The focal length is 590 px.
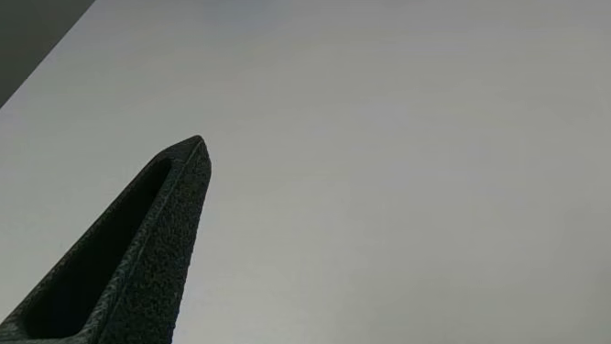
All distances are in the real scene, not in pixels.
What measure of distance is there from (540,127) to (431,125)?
6.2 cm

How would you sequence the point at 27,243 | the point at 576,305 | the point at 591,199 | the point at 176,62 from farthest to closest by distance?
1. the point at 176,62
2. the point at 27,243
3. the point at 591,199
4. the point at 576,305

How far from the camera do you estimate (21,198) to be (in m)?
0.351

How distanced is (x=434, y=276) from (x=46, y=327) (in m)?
0.196

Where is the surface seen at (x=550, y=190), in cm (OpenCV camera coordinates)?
(12.2, 0.9, 27.9)

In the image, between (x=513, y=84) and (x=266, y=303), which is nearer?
(x=266, y=303)

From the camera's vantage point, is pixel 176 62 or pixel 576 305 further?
pixel 176 62

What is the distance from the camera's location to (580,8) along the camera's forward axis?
405 mm

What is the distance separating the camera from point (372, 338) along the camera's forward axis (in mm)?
238

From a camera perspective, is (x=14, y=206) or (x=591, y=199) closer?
(x=591, y=199)

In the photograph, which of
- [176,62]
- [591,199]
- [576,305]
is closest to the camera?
[576,305]

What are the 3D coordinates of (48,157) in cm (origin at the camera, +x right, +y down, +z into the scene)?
(-14.9, -0.9, 37.6)

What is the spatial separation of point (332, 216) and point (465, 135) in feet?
0.298

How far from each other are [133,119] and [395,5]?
8.30 inches

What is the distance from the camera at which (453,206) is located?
0.929 feet

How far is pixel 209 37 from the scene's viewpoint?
461 mm

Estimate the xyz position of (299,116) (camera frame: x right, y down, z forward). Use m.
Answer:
(-0.002, -0.034, 0.364)

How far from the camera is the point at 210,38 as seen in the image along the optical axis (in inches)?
18.04

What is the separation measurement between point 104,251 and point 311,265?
185 mm

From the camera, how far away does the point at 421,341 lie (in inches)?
9.14

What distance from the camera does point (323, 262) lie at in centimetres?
27.3

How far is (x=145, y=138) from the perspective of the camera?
374 millimetres

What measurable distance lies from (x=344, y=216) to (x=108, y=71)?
0.779 feet
